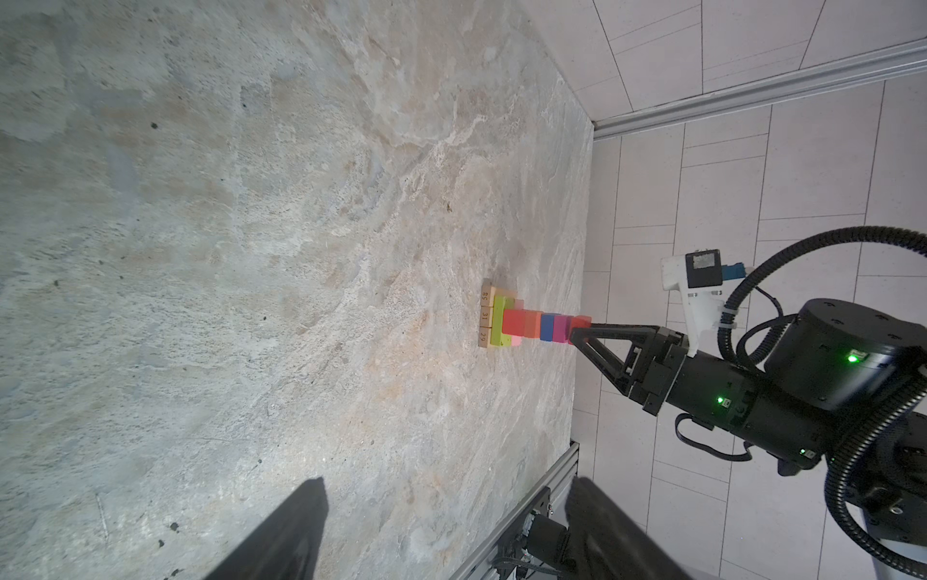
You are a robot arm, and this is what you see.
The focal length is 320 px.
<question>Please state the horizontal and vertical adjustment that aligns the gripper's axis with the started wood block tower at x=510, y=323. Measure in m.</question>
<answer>Right 0.083 metres; down 0.110 metres</answer>
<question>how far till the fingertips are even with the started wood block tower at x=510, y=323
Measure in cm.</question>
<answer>29.4 centimetres</answer>
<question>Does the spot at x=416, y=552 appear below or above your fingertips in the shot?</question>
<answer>Below</answer>
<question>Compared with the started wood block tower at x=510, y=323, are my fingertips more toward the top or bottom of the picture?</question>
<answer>Bottom</answer>
